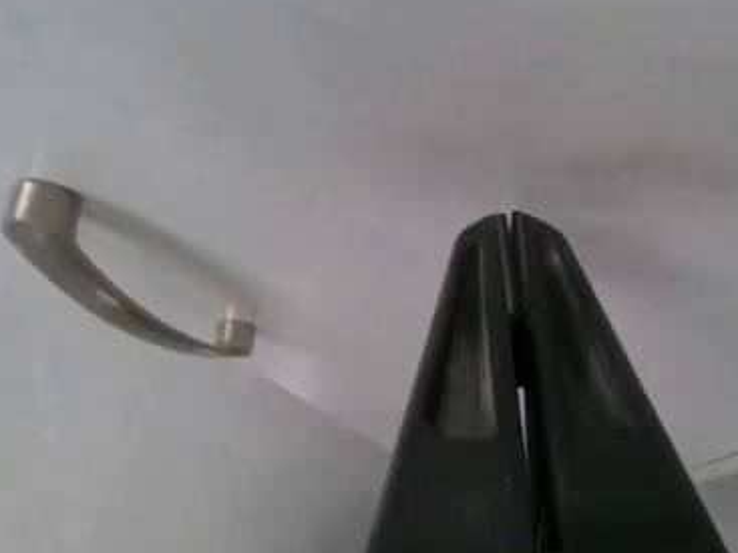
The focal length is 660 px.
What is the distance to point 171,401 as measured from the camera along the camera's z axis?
3.360 ft

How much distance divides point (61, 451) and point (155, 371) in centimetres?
18.5

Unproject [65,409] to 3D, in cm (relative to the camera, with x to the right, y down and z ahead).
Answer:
(-45.6, 20.2, 107.7)

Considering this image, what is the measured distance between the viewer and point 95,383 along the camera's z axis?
1071mm

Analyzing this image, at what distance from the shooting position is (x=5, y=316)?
1.152 meters

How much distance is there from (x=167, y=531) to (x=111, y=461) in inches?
5.48

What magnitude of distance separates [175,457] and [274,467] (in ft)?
0.500

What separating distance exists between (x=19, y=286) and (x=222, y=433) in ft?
1.462

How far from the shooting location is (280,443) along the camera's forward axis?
37.88 inches

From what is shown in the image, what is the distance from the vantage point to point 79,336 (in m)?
1.099

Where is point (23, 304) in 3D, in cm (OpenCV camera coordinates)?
(-55.0, 4.5, 114.7)

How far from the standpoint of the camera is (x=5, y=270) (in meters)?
1.176

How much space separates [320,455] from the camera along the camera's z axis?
0.943m

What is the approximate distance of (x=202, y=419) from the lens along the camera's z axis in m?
1.004

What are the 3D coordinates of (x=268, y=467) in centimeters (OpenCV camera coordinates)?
(-13.8, 27.0, 96.1)

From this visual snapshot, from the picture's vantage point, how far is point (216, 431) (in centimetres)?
99.3
